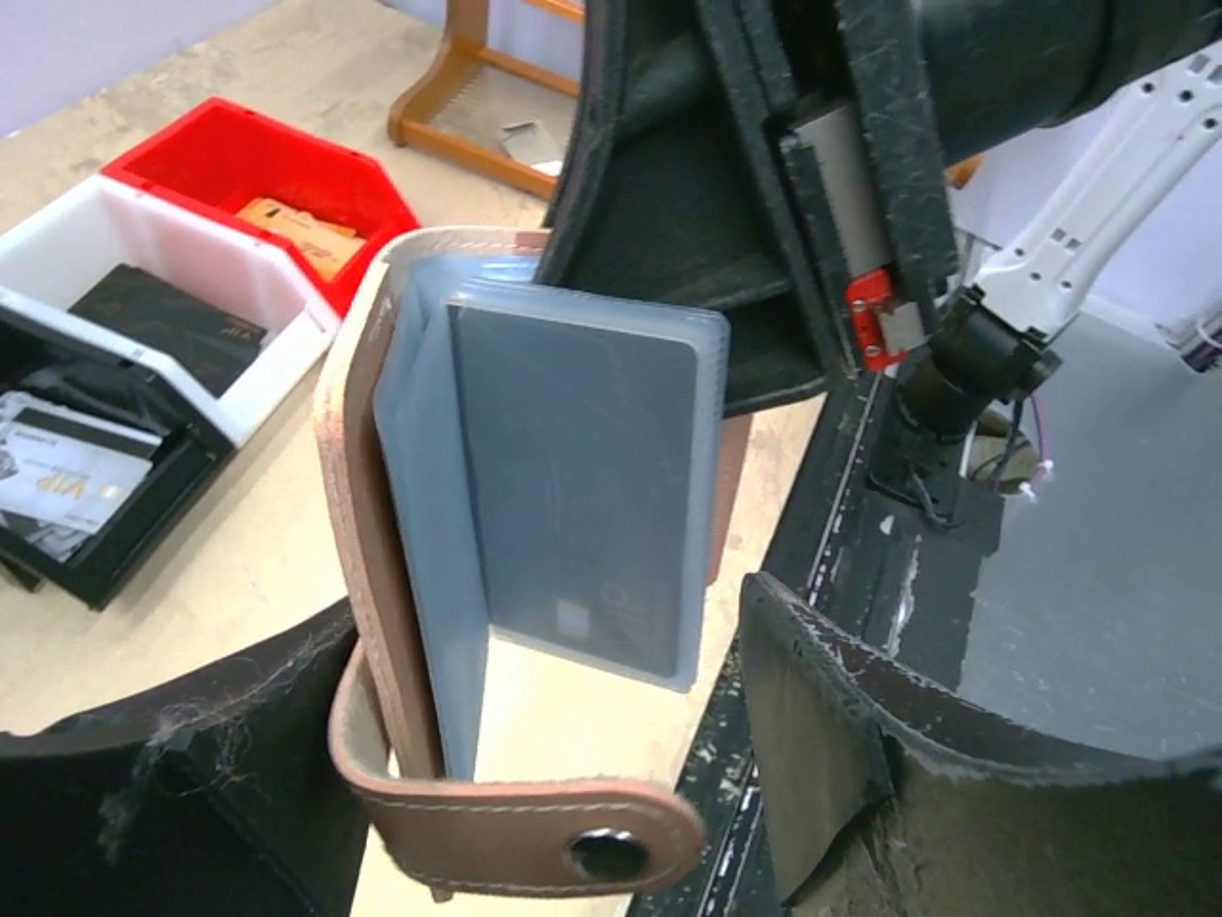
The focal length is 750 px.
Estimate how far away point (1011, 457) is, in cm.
61.7
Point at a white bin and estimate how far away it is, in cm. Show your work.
Location: (104, 224)
Opposite edges: (38, 211), (303, 375)
Span in pixels = √((303 − 38)² + (375 − 211)²) = 312 px
True span ≈ 19.0 cm
Distance from the camera = focal length × true span / span in pixels = 750 × 19.0 / 312 = 45.7 cm
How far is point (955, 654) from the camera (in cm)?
50.9
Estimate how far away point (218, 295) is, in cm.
53.1
